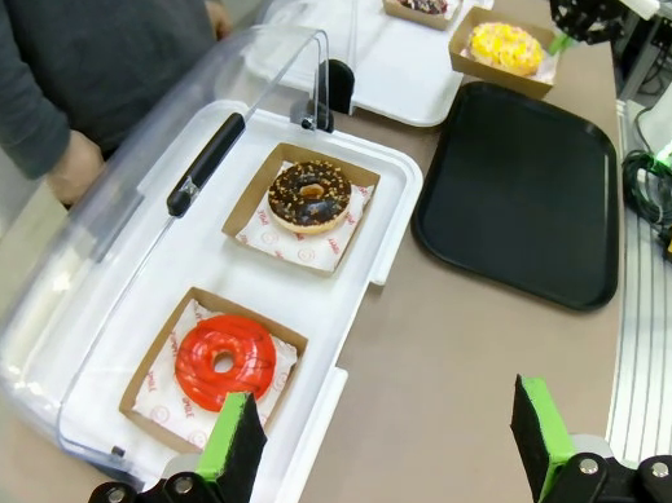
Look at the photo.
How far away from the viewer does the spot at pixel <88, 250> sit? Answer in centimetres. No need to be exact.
30 centimetres

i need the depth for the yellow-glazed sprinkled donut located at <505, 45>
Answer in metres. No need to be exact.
0.50 metres

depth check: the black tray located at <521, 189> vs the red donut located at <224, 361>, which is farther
the black tray

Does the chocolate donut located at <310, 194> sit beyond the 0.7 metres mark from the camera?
no

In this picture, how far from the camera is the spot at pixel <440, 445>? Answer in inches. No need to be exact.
16 inches

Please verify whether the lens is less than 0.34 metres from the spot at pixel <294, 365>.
no

